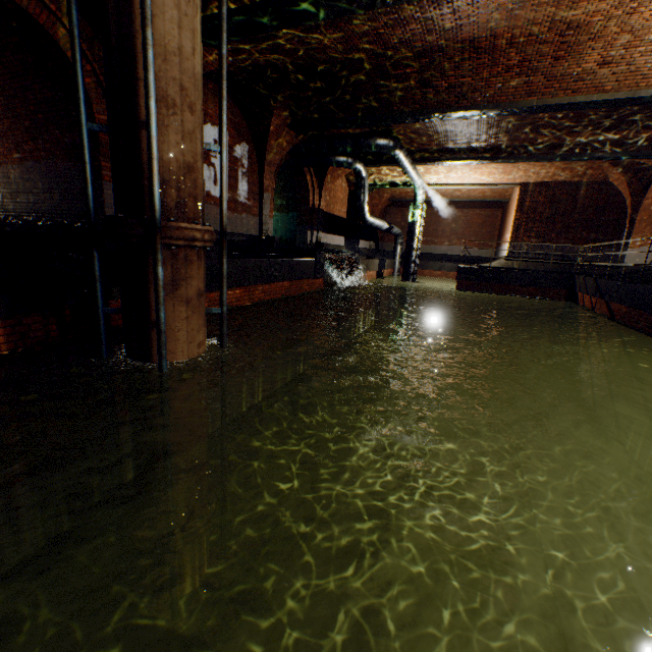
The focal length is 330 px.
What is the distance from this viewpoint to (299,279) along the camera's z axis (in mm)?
10945

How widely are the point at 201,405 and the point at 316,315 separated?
8449 mm

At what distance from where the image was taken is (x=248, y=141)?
36.1ft

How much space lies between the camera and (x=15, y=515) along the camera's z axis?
4496mm

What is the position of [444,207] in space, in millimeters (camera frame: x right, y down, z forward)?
(9955, -9955, 27344)

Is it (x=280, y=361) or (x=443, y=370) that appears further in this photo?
(x=443, y=370)

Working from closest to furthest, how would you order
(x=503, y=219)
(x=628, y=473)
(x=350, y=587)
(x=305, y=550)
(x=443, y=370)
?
(x=350, y=587) < (x=305, y=550) < (x=628, y=473) < (x=443, y=370) < (x=503, y=219)

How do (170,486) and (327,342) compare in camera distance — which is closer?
(170,486)

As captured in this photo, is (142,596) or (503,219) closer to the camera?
(142,596)

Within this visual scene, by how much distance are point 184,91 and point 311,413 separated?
29.5ft

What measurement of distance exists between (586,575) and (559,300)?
12.7 metres

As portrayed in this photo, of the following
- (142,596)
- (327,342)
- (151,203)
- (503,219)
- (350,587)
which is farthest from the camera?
(503,219)

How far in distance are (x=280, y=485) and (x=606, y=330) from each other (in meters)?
11.5

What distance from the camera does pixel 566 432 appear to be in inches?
408

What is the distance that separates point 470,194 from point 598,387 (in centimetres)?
1532

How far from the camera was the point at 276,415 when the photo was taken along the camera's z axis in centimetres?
991

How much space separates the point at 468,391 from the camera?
47.4ft

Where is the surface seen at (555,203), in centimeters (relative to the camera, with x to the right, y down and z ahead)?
(1162, -621, 1648)

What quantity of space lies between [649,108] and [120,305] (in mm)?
14035

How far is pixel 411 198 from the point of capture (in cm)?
2381

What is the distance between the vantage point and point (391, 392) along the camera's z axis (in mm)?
13656

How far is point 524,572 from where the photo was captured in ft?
19.8

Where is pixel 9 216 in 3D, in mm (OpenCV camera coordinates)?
(-9574, -3315, 9867)
